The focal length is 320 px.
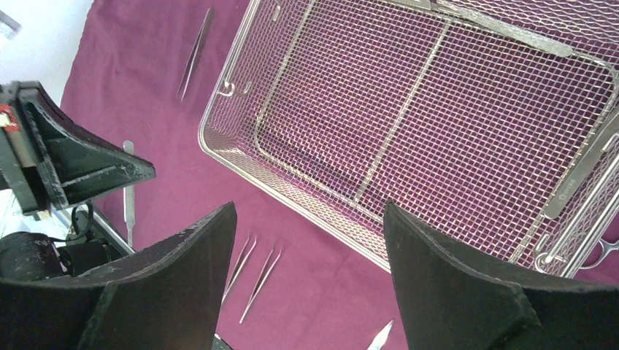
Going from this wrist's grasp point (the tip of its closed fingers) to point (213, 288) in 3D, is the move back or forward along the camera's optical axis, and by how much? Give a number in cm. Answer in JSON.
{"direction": "back", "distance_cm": 3.6}

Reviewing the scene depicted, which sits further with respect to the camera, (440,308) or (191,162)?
(191,162)

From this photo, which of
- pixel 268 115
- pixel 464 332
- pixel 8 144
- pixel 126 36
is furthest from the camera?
pixel 126 36

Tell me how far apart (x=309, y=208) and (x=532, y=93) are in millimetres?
225

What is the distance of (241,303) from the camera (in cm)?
39.5

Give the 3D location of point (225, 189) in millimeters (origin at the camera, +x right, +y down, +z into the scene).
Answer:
(-114, 19, 413)

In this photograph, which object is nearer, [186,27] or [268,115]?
[268,115]

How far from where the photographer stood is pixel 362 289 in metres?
0.33

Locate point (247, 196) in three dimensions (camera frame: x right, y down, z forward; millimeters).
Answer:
(-82, 27, 398)

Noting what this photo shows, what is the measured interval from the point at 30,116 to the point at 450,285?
29.7 centimetres

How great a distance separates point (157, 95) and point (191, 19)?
12.1 centimetres

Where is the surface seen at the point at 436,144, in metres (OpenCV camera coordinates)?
(0.122, -0.030, 0.307)

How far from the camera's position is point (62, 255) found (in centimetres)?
43.7

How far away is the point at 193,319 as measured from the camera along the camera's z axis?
0.10 metres

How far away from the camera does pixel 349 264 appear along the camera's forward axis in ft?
1.12

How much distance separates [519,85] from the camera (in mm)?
282

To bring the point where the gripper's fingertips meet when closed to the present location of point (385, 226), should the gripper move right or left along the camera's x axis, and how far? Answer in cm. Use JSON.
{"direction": "right", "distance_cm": 3.5}

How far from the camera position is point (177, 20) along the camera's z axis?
0.46 m

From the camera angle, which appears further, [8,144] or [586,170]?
[586,170]

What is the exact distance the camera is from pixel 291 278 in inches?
14.48

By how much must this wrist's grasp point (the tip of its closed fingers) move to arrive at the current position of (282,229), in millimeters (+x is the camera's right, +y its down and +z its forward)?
(-34, 48, 226)

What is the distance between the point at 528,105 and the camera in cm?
27.6

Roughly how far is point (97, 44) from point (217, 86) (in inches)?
13.88

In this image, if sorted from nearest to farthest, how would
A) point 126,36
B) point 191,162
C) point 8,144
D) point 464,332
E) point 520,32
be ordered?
1. point 464,332
2. point 8,144
3. point 520,32
4. point 191,162
5. point 126,36

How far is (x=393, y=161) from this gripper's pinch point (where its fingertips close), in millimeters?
199

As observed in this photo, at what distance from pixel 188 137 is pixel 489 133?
1.218 feet

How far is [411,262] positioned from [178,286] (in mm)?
74
